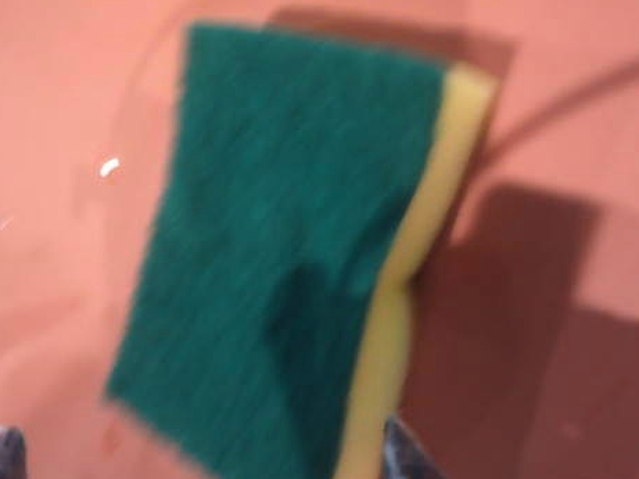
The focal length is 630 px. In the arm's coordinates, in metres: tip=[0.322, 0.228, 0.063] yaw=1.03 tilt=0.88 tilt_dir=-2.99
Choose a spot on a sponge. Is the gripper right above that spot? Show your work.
Sponge: pixel (262, 357)
Where the gripper would land: (347, 382)
Offset right in the image ~ -0.021 m
Offset up in the image ~ 0.002 m
Image right, in the arm's axes = (cos(yaw), sin(yaw)) = (cos(1.03), sin(1.03)) = (0.515, 0.857)
Image up, in the arm's axes = (-sin(yaw), cos(yaw)) = (-0.857, 0.515)
Move = offset right * image right + offset up * image up = -0.021 * (0.515, 0.857) + 0.002 * (-0.857, 0.515) = (-0.013, -0.017) m
Target = tip + move = (0.322, 0.228) + (-0.013, -0.017) = (0.309, 0.211) m
Length of the move = sqrt((-0.013)**2 + (-0.017)**2) = 0.021 m
Lined up (within 0.02 m)? 0.021 >= 0.02, so no
